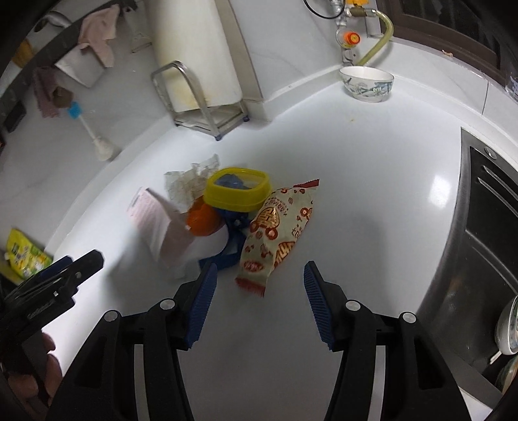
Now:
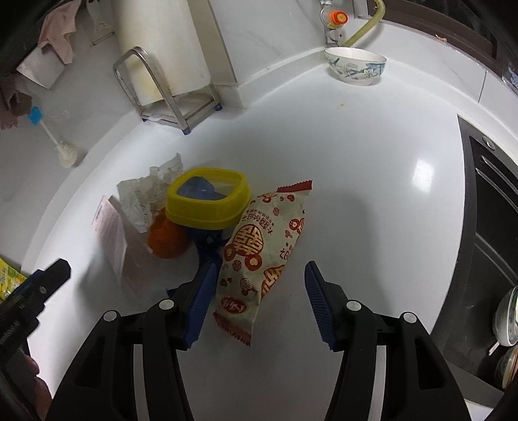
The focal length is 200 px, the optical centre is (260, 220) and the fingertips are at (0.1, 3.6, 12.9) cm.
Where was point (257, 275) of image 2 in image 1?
[273, 244]
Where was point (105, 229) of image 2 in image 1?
[142, 214]
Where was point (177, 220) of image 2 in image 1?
[213, 204]
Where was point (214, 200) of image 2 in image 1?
[244, 189]
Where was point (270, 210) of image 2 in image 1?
[286, 198]
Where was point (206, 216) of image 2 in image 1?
[236, 201]
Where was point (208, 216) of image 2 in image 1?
[238, 201]
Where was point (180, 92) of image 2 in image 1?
[215, 104]
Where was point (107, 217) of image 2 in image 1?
[146, 204]
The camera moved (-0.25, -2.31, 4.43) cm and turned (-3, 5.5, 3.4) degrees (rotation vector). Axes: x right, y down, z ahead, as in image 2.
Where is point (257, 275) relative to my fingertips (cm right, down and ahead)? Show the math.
Same point in image 1: (273, 244)
Lens distortion: small
With the camera's turn undone = (273, 244) rotated by (3, -5.5, -3.4) degrees = (255, 233)
Disparity in y = 233 - 275 = -42 px
Pixels from centre = 233 - 220 = 13 px
Depth = (focal length * move down - pixels from centre * move ahead) / disparity = (200 * (-2.31) - 13 * 4.43) / (-42) = (-462 - 57.59) / (-42) = -519.59 / (-42) = 12.4 cm
Right of the camera = (x - centre x) * depth / focal length = (257 - 260) * 12.4 / 200 = -0.2 cm
Down from the camera = (y - centre y) * depth / focal length = (275 - 220) * 12.4 / 200 = 3.4 cm
From the fingertips = (right, down, depth) - fingertips = (-0.2, 3.4, 12.4) - (0.1, 3.6, 12.9) = (-0.3, -0.2, -0.5) cm
Is that point where the fingertips would close? yes
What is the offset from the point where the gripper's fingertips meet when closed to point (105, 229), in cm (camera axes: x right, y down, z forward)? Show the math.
Same point in image 1: (142, 214)
Lens distortion: too large to triangulate
Estimated depth: about 20.6 cm
Right of the camera: about -20.7 cm
Down from the camera: about 1.2 cm
From the fingertips = (right, down, depth) - fingertips = (-20.7, 1.2, 20.6) - (0.1, 3.6, 12.9) = (-20.8, -2.4, 7.7) cm
Is that point where the fingertips would close? no
